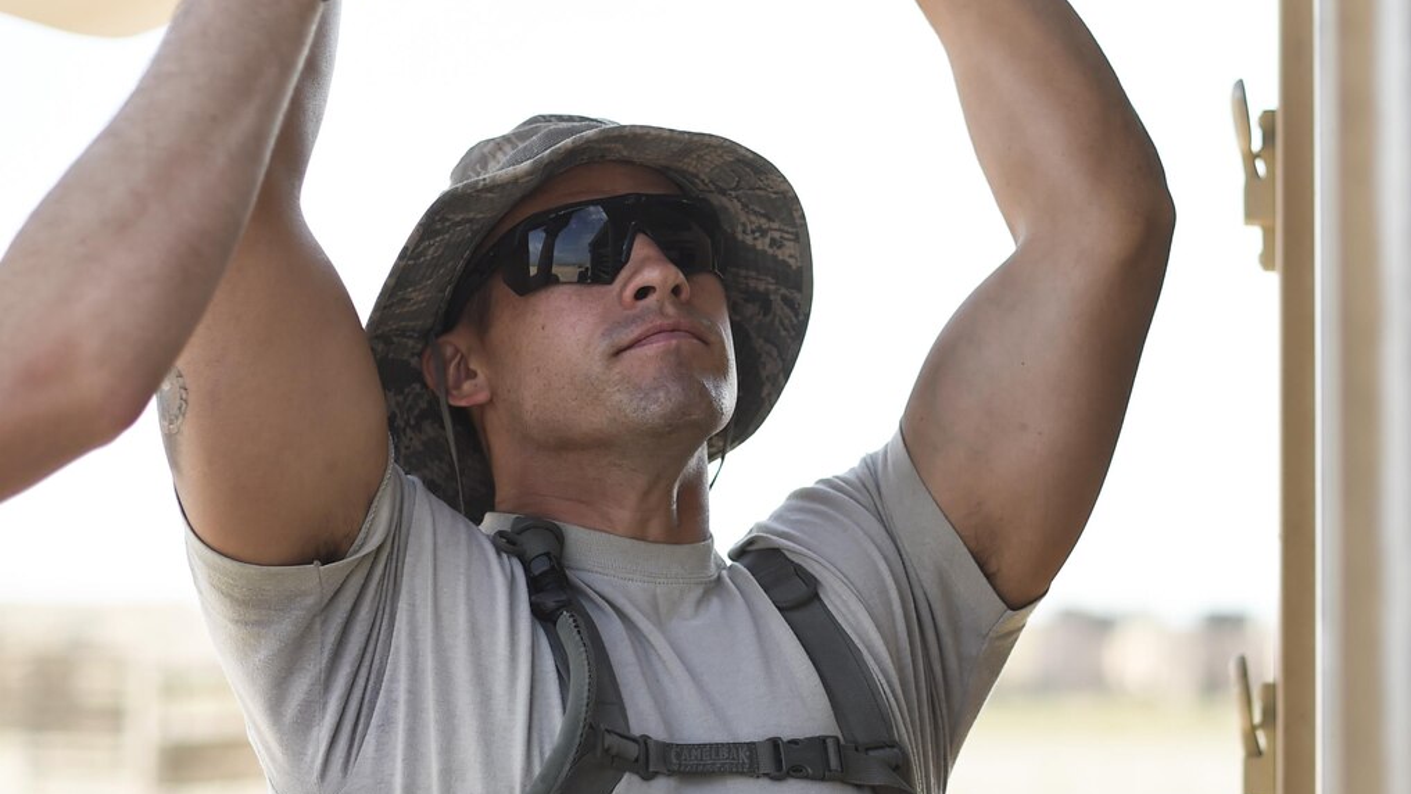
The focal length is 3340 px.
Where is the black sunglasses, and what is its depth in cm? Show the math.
Location: (594, 245)
Opposite edges: (458, 281), (716, 217)
Apparent size = √((716 − 458)² + (281 − 217)²) = 266 px
Real size ≈ 17.0 cm
Distance = focal length × real size / apparent size = 3340 × 17.0 / 266 = 213.5 cm
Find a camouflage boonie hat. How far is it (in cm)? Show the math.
Location: (522, 172)
Opposite edges: (372, 344), (799, 206)
Apparent size = √((799 − 372)² + (344 − 206)²) = 449 px
Real size ≈ 29.6 cm
Distance = focal length × real size / apparent size = 3340 × 29.6 / 449 = 220.2 cm
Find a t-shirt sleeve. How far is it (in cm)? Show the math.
Location: (905, 597)
Opposite edges: (841, 475), (966, 733)
Apparent size = √((966 − 841)² + (733 − 475)²) = 287 px
Real size ≈ 17.8 cm
Distance = focal length × real size / apparent size = 3340 × 17.8 / 287 = 207.1 cm
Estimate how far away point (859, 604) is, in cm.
203.3
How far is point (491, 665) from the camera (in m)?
1.927
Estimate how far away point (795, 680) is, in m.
1.979
